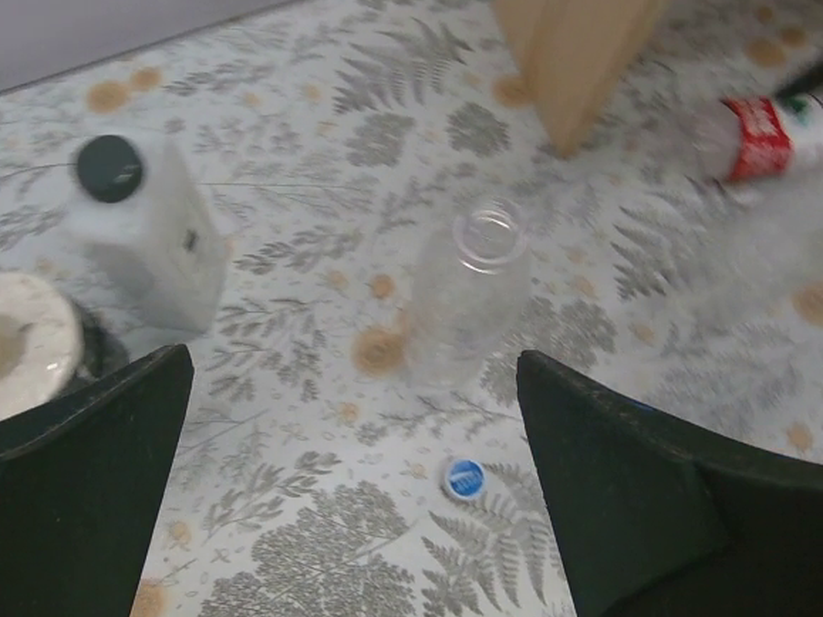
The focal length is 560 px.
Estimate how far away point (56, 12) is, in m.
0.505
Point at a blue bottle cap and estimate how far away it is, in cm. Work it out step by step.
Location: (464, 476)
Edge pixels: (444, 479), (485, 479)
Apparent span = 485 - 444 = 41 px
Real span: about 2.9 cm
Distance = focal length * real span / apparent span = 560 * 2.9 / 41 = 39.6 cm
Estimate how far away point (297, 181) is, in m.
0.494
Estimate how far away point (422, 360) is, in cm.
36.6
